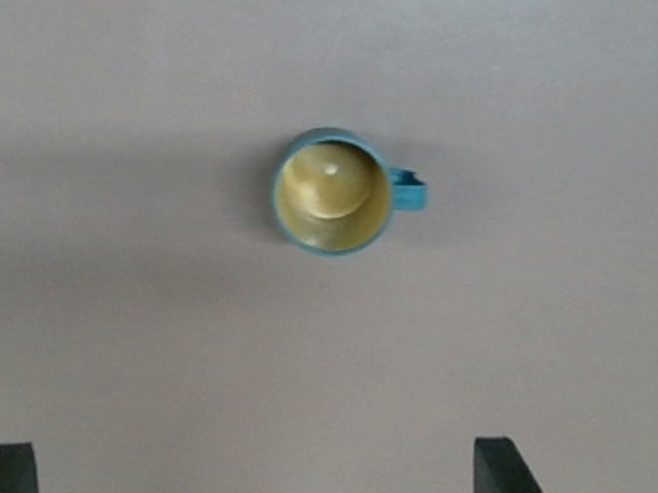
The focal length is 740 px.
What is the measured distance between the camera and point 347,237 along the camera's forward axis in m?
0.542

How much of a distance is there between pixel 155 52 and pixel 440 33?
21.9 centimetres

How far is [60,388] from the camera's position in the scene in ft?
2.056

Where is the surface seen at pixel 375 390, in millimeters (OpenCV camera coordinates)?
(38, 119, 630)

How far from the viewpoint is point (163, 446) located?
0.642 meters

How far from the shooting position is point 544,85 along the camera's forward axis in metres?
0.567

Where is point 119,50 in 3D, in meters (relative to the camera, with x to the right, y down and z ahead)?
(-0.162, -0.151, 0.555)

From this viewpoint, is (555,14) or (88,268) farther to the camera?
(88,268)

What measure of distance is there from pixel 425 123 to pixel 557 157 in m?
0.107

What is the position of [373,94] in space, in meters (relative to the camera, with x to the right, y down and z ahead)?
(0.034, -0.118, 0.567)

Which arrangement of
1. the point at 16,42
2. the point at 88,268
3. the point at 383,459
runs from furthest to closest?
the point at 383,459 > the point at 88,268 > the point at 16,42

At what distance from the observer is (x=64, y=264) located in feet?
1.964

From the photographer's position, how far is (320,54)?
55.8 centimetres

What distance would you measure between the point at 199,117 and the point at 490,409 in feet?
1.117

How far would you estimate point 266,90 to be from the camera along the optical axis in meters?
0.565

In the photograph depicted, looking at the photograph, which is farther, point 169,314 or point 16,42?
point 169,314

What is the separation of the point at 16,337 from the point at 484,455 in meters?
0.544

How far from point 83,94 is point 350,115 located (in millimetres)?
209

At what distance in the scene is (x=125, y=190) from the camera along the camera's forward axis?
583mm

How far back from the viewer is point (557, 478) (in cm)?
65.3

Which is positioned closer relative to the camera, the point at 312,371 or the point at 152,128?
the point at 152,128

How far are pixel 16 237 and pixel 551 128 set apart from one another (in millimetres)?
435

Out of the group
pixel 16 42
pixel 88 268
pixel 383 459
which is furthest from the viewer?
pixel 383 459
